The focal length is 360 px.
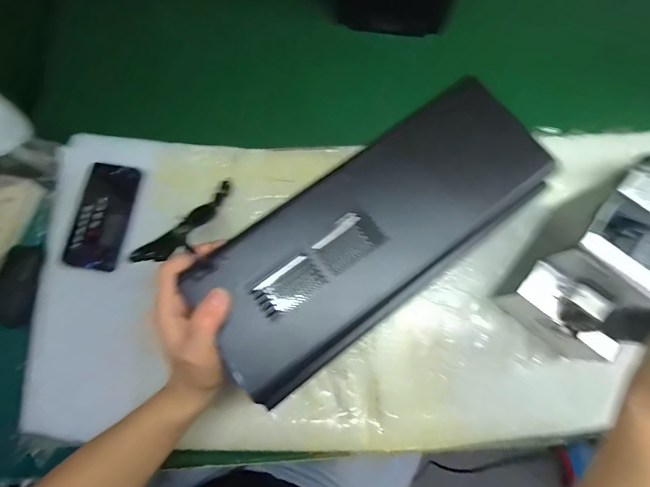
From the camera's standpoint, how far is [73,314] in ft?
1.553

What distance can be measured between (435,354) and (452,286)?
0.316 feet

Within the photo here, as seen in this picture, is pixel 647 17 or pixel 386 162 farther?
pixel 647 17

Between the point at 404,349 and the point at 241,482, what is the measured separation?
295 mm

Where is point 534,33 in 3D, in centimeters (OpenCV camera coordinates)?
(39.6, -39.8, 67.3)

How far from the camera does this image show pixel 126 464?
325 mm

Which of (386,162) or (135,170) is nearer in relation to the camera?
(386,162)

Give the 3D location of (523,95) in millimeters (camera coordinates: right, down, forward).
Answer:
(396, -296, 710)

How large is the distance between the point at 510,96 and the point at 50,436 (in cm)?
94.1

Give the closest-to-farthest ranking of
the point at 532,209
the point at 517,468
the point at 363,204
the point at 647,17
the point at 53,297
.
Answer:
the point at 363,204 → the point at 53,297 → the point at 532,209 → the point at 647,17 → the point at 517,468

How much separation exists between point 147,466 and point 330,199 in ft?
0.997

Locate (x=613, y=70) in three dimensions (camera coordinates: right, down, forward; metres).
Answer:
(0.520, -0.312, 0.641)

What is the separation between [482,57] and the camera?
0.712 metres

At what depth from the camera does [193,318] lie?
28.7 cm

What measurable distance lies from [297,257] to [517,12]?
0.689 metres

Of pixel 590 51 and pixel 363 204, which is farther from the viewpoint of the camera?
pixel 590 51

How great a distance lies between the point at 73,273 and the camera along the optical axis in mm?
480

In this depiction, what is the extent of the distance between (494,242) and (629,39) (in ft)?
1.530

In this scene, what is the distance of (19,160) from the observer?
48.2 centimetres

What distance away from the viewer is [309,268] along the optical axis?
1.010ft

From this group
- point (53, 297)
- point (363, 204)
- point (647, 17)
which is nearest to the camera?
point (363, 204)

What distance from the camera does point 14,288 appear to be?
1.633 ft

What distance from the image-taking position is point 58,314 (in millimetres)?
471
